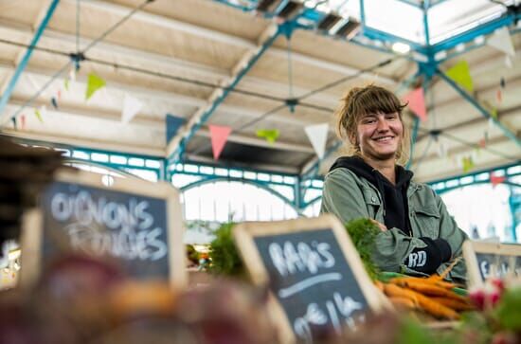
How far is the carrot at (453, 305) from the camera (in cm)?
102.4
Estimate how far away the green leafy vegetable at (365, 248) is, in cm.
115.1
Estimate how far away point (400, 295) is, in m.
0.980
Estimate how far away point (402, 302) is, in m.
0.942
